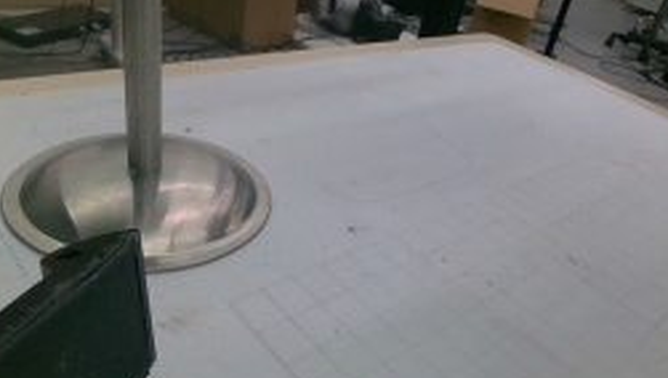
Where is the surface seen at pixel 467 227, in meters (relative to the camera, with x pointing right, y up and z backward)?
(0.090, -0.026, -0.383)

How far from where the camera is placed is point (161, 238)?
0.313 metres

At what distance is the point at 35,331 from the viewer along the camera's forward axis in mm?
64

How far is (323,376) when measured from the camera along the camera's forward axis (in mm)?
254

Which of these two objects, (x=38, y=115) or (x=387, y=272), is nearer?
(x=387, y=272)

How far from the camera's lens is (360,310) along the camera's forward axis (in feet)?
0.970

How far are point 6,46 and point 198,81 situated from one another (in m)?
1.817

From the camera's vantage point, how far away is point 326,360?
0.263 metres

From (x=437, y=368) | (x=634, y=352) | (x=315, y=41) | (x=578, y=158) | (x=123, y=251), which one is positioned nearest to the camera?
(x=123, y=251)

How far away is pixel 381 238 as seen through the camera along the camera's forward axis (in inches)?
13.94

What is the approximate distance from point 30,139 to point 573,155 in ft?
1.426

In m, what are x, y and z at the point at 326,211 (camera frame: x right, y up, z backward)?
(-0.004, -0.015, -0.370)

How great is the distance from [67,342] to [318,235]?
10.98 inches

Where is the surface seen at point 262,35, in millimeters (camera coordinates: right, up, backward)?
(-278, 601, -2339)

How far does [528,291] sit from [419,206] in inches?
3.83

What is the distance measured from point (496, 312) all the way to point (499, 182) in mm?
159

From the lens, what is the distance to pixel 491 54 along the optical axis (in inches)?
29.64

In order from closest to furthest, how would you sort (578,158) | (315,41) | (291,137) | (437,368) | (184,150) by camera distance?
1. (437,368)
2. (184,150)
3. (291,137)
4. (578,158)
5. (315,41)

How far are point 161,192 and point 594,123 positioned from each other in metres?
0.463

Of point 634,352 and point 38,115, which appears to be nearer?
point 634,352

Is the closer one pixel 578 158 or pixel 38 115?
pixel 38 115

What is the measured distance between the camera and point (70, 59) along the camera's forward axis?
6.586ft

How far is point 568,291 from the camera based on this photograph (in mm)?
339
